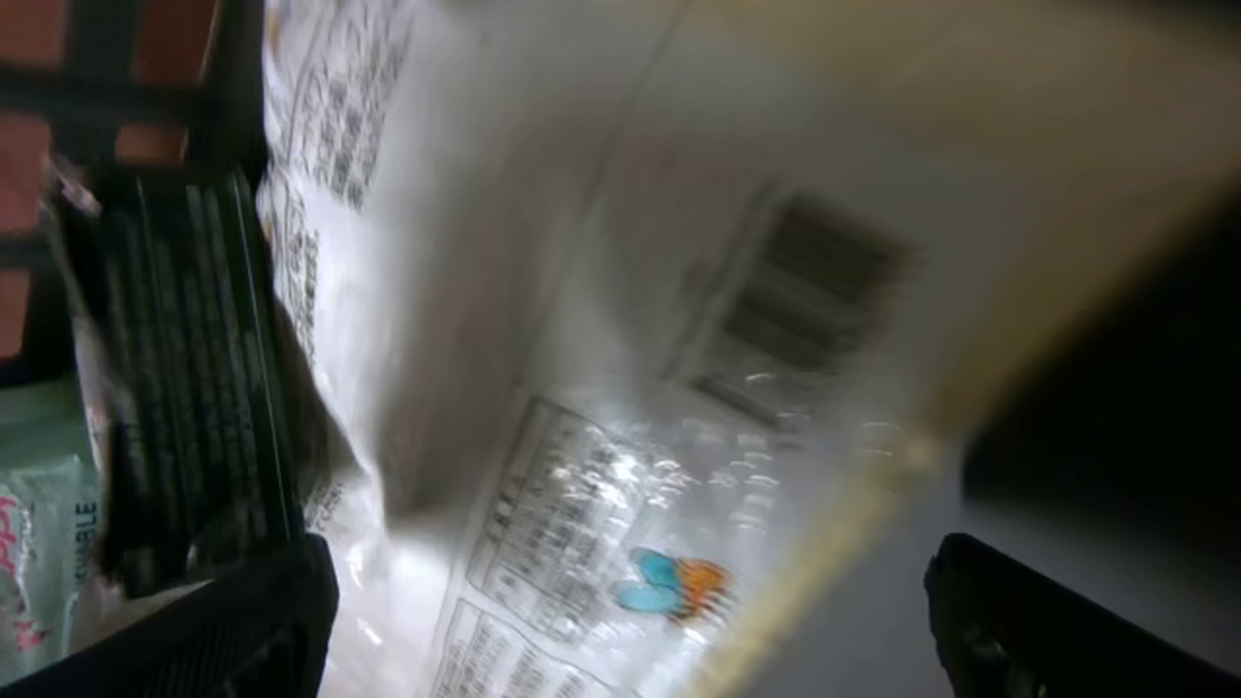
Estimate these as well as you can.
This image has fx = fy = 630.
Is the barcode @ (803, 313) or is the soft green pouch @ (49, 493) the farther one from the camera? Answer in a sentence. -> Given the barcode @ (803, 313) and the soft green pouch @ (49, 493), the farther one from the lens is the soft green pouch.
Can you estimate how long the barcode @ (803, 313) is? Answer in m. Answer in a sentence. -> Based on the photo, the length of the barcode @ (803, 313) is estimated at 0.025 m.
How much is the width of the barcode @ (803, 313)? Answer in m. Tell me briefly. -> The breadth of the barcode @ (803, 313) is about 0.015 m.
